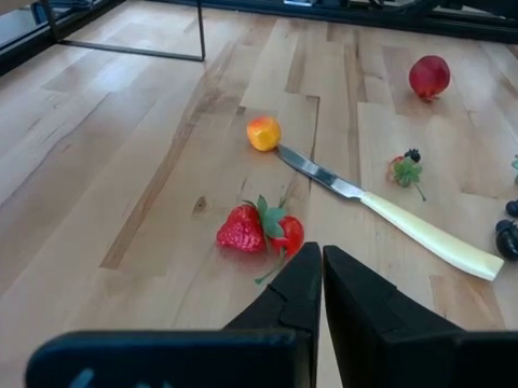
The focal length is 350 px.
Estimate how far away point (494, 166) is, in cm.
33.9
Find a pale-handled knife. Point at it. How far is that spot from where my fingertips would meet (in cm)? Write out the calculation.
Where the fingertips would meet: pixel (322, 258), depth ≈ 11.0 cm
Pale-handled knife: pixel (482, 264), depth ≈ 23.5 cm
Forward = object depth − fingertip depth = 23.5 − 11.0 = 12.5 cm
Right of the fingertips ≈ 12.0 cm
Down from the fingertips ≈ 2.6 cm
Total distance = √(forward² + right² + down²) = √(12.5² + 12.0² + 2.6²) = 17.5 cm
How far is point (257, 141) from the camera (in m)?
0.32
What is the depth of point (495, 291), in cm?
23.5
